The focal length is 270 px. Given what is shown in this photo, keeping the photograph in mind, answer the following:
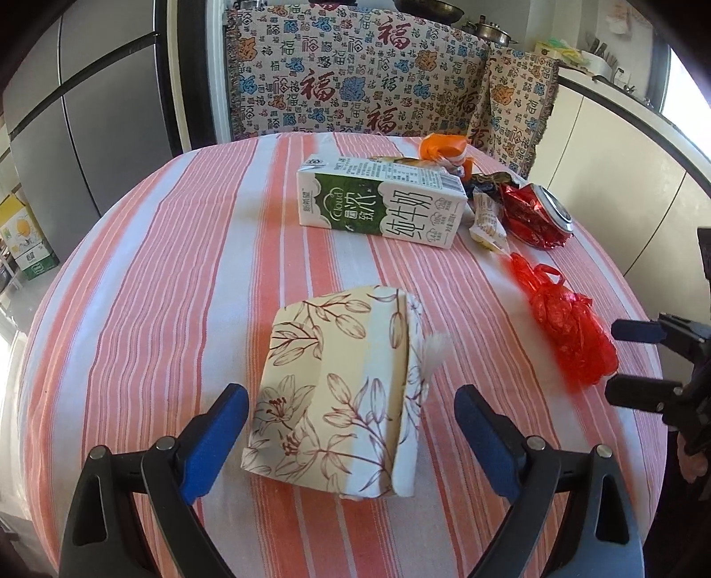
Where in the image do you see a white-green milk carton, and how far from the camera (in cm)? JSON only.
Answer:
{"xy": [382, 202], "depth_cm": 17.8}

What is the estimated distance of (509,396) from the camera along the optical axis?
0.429 ft

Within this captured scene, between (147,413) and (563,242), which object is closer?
(147,413)

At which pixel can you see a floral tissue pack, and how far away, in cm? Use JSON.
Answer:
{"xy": [342, 400], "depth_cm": 8.6}

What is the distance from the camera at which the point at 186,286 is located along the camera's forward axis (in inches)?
6.20

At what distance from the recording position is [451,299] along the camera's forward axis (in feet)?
0.558

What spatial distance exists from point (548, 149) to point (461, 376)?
1.020 meters

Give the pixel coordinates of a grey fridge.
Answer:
(85, 116)

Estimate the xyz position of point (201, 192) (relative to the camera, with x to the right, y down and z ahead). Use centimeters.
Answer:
(-15.2, -11.5, 22.9)

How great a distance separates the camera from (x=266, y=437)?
9.6 centimetres

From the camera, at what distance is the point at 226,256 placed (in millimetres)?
176

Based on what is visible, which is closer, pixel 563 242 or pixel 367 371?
pixel 367 371

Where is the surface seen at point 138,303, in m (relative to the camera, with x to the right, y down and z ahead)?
(-0.145, -0.002, 0.145)

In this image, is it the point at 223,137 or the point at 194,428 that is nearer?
the point at 194,428

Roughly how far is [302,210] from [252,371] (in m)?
0.123

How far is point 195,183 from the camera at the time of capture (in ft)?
0.792

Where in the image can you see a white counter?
(622,147)

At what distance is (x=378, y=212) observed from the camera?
0.184 meters

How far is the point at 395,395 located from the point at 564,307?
0.492ft

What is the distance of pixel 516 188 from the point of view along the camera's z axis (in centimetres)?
23.5

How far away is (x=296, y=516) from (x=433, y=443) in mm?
72
